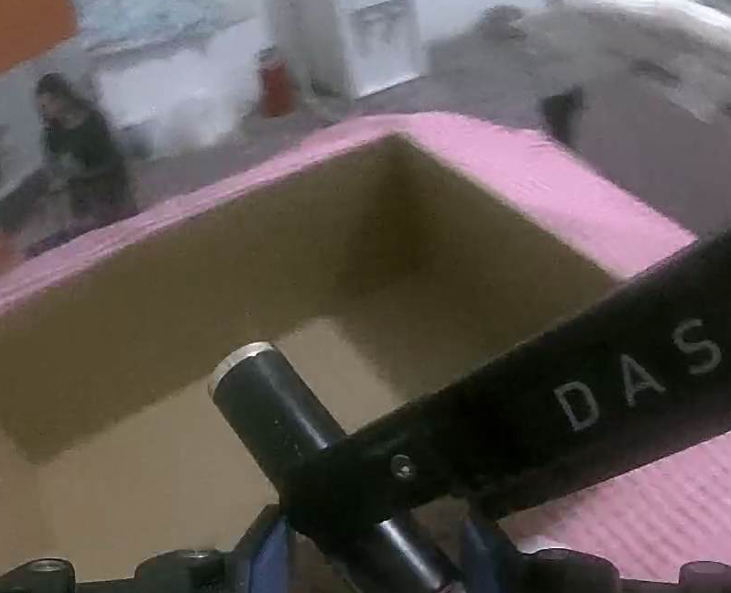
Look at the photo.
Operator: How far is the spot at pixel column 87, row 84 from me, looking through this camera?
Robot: Depth: 1040 millimetres.
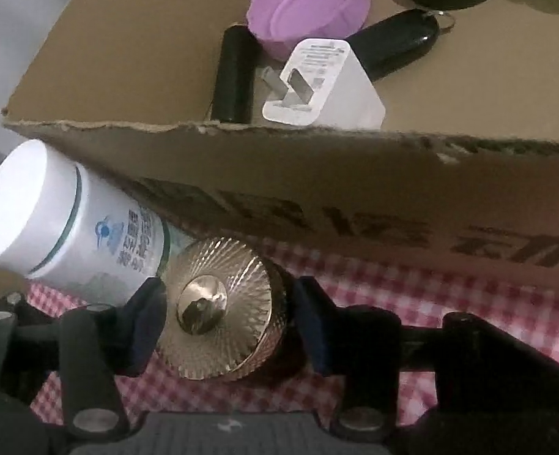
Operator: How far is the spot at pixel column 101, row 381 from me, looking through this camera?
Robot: Depth: 68 millimetres.
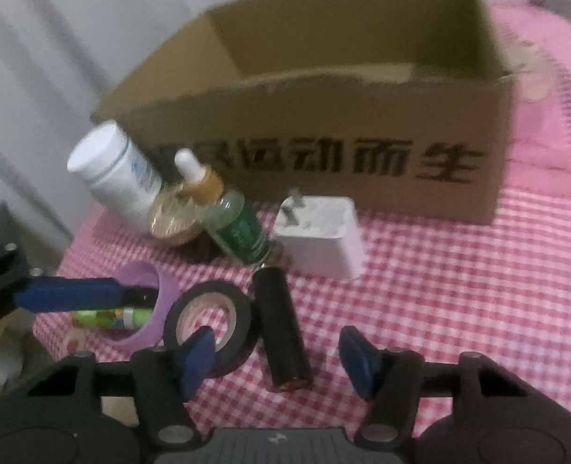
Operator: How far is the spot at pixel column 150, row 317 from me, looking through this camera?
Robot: Depth: 213 millimetres.
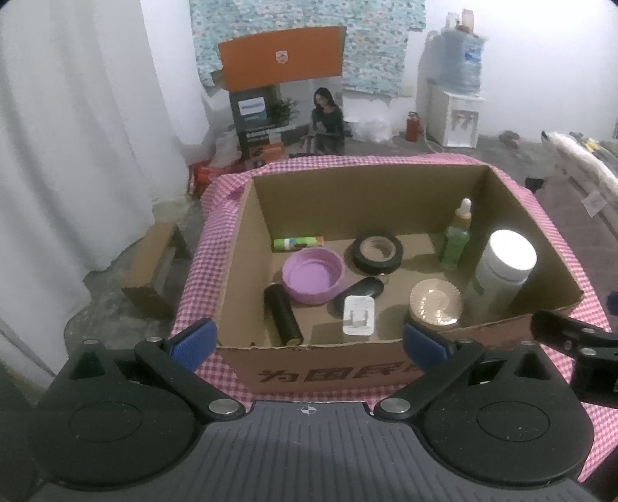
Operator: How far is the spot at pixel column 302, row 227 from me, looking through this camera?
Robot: Depth: 367 millimetres.
